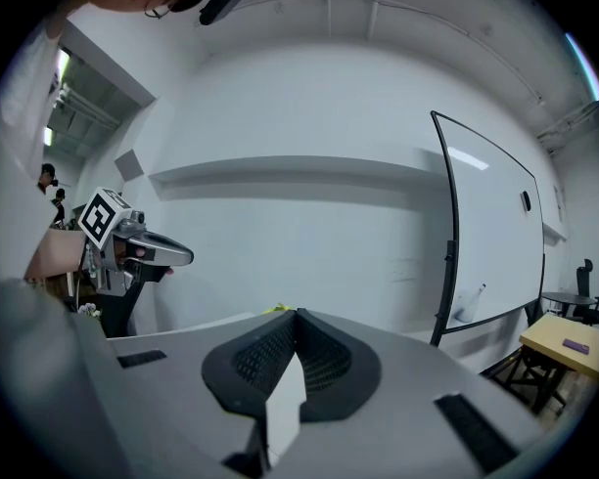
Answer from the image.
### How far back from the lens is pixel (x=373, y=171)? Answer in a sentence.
The camera depth at pixel (x=373, y=171) is 25.6 inches.

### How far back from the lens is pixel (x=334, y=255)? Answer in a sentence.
The camera depth at pixel (x=334, y=255) is 28.1 inches.

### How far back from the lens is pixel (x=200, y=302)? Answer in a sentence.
The camera depth at pixel (x=200, y=302) is 30.8 inches.

